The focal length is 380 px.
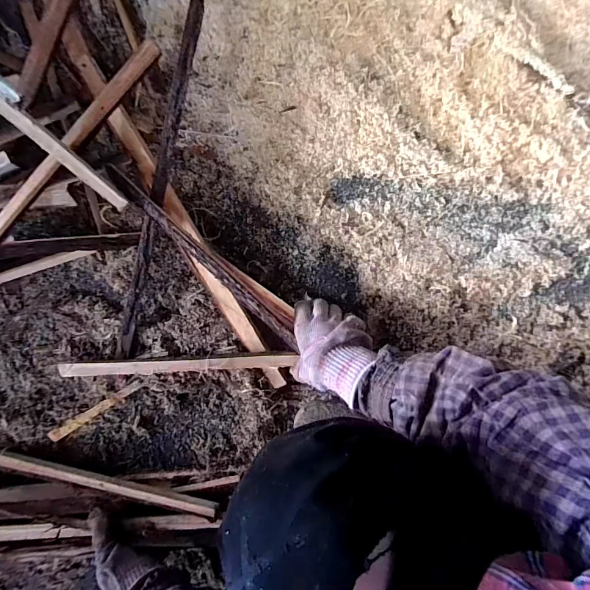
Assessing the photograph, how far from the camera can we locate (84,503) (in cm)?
49.1

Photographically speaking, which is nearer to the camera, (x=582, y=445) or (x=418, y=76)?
(x=582, y=445)

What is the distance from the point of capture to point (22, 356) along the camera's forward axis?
1.795 feet

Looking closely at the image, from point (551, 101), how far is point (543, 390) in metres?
0.424

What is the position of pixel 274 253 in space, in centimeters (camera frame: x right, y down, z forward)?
(-2.9, -5.8, 53.2)

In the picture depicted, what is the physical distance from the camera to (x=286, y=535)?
0.169 meters

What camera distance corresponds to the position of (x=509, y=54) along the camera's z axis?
496 mm

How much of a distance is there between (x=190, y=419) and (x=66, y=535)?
0.210 meters

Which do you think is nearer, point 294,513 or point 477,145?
point 294,513

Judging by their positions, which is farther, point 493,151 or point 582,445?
point 493,151

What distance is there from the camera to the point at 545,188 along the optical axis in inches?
19.63

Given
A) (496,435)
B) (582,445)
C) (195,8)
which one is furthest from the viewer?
(195,8)

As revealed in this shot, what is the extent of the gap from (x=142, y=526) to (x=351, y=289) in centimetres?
41.6

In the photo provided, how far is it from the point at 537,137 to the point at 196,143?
45.1 cm

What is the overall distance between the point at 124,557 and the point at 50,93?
0.601 metres

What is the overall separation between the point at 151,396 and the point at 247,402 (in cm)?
13.9

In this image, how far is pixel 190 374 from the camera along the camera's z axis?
1.638 ft

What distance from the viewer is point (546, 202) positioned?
1.643 feet

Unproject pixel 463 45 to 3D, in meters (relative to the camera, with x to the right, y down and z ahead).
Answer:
(0.218, -0.324, 0.495)

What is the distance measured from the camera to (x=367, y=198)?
518 millimetres

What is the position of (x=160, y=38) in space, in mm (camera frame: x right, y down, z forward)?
(-177, -339, 495)

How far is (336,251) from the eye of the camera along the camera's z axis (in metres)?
0.521

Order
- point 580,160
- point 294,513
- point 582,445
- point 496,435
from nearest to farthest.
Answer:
1. point 294,513
2. point 582,445
3. point 496,435
4. point 580,160
